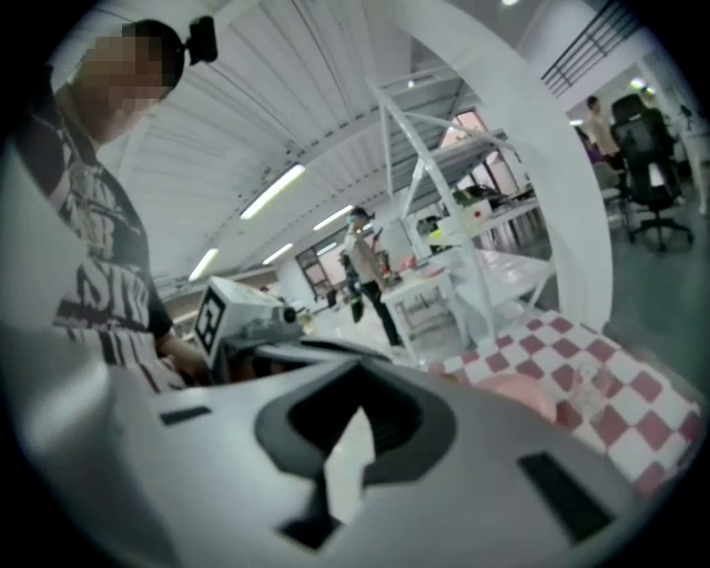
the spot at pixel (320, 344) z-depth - 15.0 centimetres
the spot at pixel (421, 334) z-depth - 190.3 centimetres
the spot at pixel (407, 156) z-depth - 141.4 centimetres
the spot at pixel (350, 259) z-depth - 161.6 centimetres
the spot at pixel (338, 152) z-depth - 239.4 centimetres
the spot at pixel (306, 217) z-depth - 426.9 centimetres
